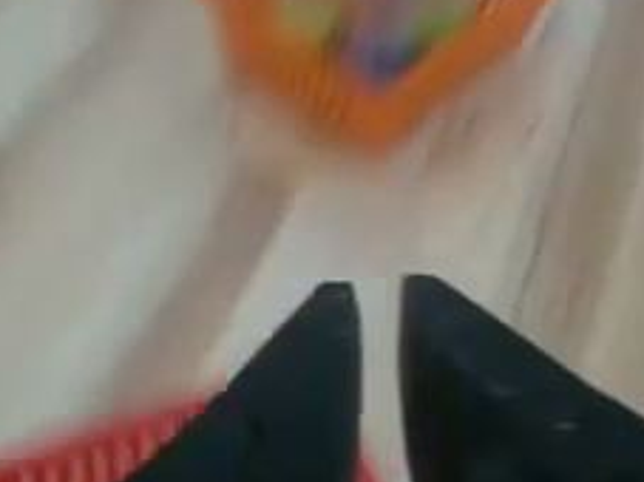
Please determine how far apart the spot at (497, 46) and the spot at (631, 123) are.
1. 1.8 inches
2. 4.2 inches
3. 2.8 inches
3
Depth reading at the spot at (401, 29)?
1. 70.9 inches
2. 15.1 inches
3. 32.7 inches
2
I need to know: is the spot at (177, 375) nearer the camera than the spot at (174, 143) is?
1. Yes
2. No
1
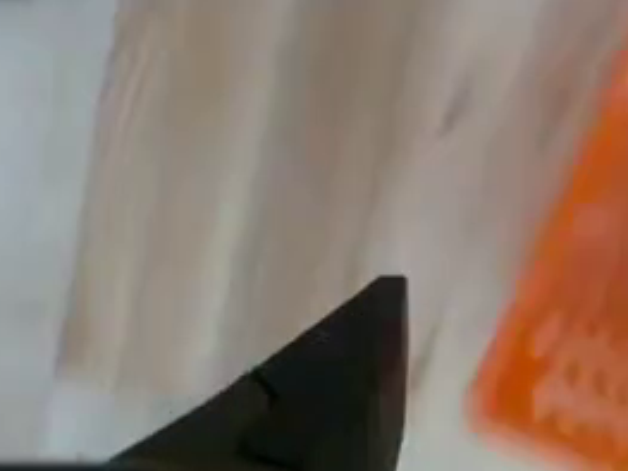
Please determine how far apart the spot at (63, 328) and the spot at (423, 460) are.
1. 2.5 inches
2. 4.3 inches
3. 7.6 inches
2
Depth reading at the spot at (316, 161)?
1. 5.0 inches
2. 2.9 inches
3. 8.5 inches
3
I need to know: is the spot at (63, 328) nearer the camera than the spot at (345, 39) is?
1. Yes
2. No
2
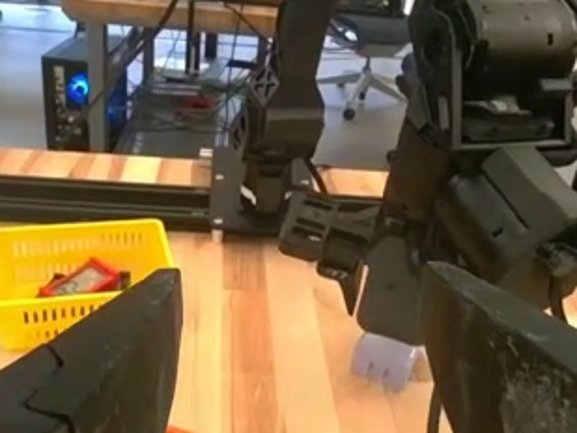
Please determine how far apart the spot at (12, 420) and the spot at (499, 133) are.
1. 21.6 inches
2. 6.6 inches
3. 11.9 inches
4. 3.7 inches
3
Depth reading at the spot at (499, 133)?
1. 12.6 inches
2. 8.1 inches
1
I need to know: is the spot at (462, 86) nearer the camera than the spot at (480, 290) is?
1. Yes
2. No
2
